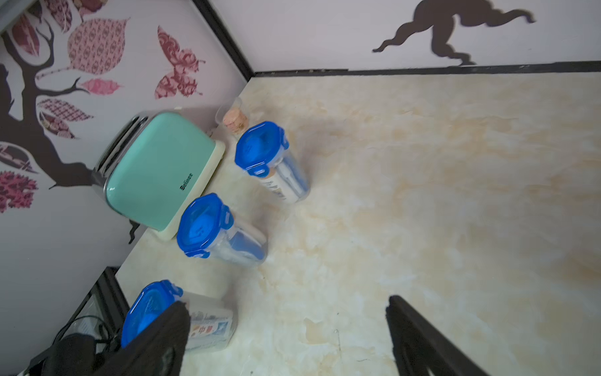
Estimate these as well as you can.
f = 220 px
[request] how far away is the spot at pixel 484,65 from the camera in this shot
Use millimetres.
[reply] Depth: 439 mm.
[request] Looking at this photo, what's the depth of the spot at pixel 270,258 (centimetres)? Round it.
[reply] About 42 cm.
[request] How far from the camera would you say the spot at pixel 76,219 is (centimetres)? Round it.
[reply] 54 cm or so.
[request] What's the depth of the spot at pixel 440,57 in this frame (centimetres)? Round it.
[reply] That's 46 cm.
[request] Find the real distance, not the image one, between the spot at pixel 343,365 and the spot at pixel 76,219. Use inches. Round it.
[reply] Somewhere around 27 in.
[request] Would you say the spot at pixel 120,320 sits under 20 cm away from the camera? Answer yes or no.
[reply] no
